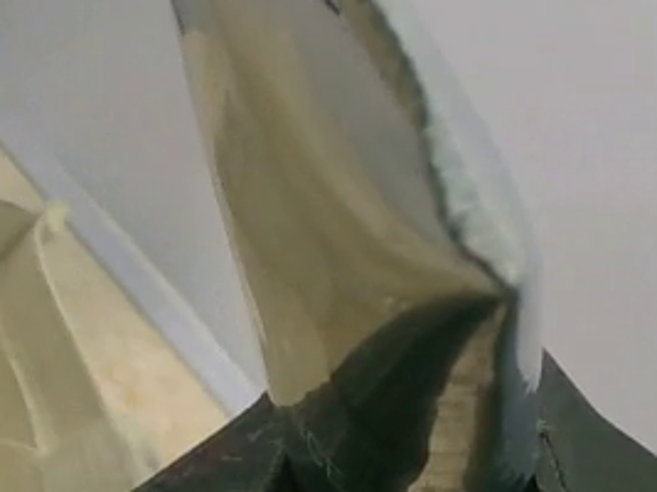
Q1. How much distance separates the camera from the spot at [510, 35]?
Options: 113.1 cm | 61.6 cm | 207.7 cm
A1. 61.6 cm

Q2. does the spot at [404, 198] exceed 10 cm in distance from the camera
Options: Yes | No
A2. No

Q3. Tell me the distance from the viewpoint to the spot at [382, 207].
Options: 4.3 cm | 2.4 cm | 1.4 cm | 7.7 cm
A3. 7.7 cm

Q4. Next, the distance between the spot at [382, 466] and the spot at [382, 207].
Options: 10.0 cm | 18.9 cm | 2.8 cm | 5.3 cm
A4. 2.8 cm

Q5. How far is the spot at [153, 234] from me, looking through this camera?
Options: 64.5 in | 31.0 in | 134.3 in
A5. 31.0 in

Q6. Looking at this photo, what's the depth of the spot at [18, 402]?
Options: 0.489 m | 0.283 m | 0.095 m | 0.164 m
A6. 0.283 m

